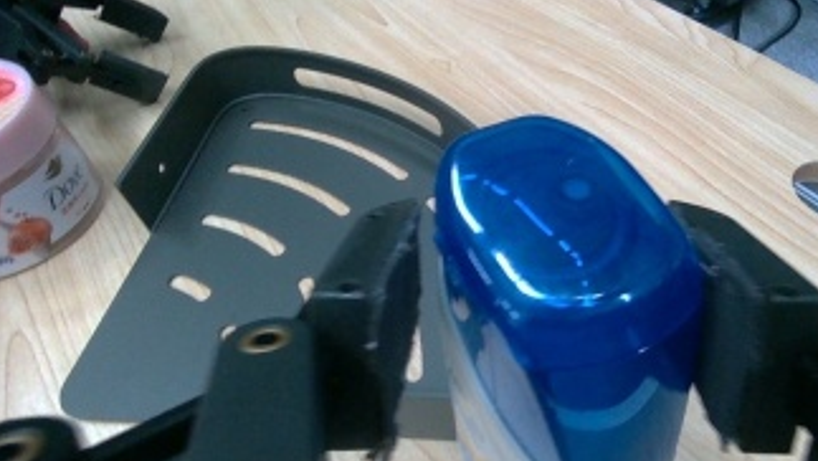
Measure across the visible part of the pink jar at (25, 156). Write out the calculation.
True span ≈ 9.7 cm
Edges: (25, 74), (25, 267)
Span in pixels = 267 - 74 = 193 px
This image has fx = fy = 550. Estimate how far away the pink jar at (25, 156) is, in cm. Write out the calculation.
Depth = focal length * true span / span in pixels = 550 * 9.7 / 193 = 27.6 cm
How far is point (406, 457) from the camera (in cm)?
21.9
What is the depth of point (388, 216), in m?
0.10
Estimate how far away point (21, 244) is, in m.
0.27
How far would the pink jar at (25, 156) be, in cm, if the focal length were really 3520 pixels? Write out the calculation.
Depth = focal length * true span / span in pixels = 3520 * 9.7 / 193 = 176.9 cm
